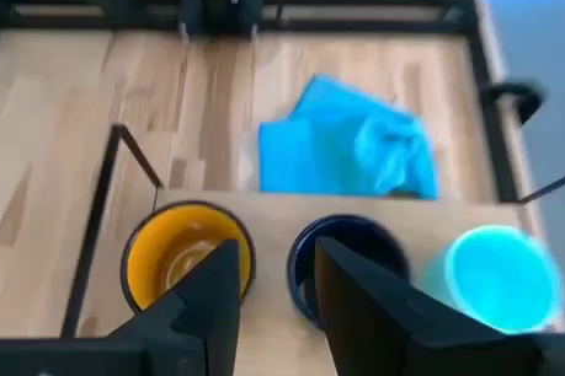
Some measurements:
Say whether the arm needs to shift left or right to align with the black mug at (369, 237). right
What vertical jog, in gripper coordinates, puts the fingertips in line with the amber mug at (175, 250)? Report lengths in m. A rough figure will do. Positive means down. 0.13
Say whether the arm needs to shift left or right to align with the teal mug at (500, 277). right
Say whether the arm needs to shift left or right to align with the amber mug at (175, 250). left
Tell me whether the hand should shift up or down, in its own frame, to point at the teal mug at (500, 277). down
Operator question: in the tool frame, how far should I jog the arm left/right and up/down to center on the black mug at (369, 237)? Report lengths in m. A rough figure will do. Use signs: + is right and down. 0.10, 0.11
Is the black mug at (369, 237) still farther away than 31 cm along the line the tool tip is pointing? no
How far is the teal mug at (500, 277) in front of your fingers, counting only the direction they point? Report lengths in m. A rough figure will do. 0.20
